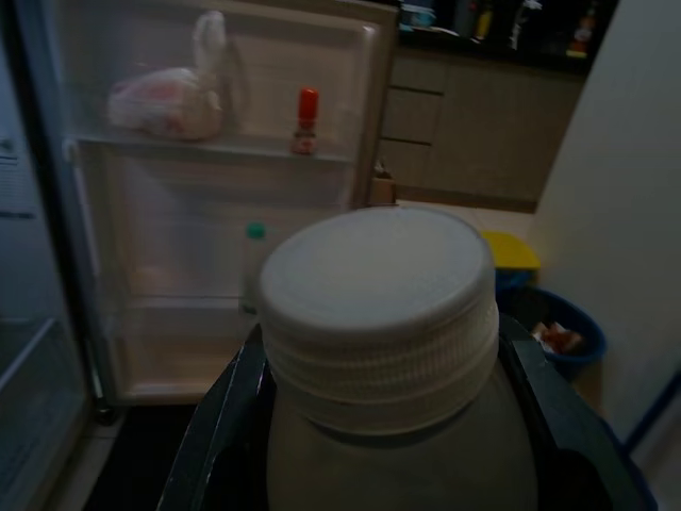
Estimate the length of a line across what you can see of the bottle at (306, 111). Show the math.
Physical size ≈ 7.6 cm
Edge pixels: (303, 153), (309, 88)
Size in the image = √((309 - 303)² + (153 - 88)²) = 65 px
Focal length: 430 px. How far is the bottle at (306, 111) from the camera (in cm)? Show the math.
Depth = focal length × physical size / size in the image = 430 × 7.6 / 65 = 50.3 cm
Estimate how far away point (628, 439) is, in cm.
77.6
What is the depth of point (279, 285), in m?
0.07
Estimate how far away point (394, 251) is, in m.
0.07
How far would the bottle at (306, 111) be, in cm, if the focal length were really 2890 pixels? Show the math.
Depth = focal length × physical size / size in the image = 2890 × 7.6 / 65 = 337.9 cm
